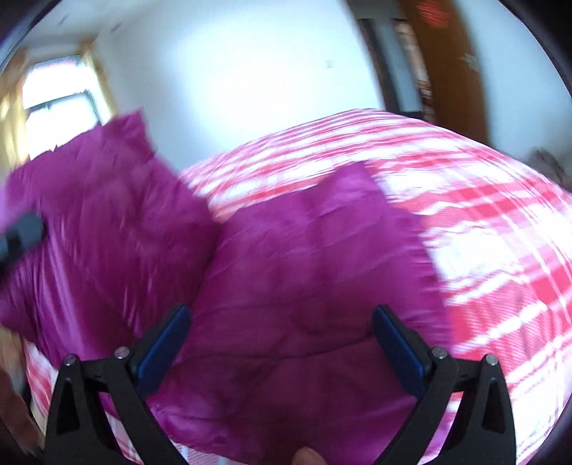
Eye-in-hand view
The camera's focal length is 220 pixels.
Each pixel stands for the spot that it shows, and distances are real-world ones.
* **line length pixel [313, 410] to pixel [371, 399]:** 0.036 metres
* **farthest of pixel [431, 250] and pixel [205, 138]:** pixel [205, 138]
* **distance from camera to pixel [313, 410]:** 0.106 metres
